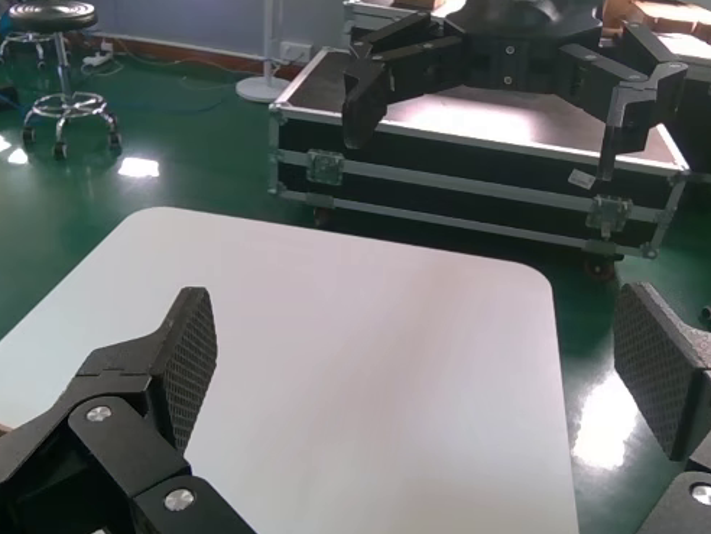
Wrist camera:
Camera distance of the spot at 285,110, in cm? 189.7 cm
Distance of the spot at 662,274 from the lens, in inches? 87.8 in
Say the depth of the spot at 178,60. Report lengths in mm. 3515 mm
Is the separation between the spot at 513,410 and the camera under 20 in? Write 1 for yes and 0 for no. 0
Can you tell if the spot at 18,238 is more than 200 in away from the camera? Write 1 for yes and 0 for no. 0
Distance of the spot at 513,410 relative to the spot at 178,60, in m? 3.362 m
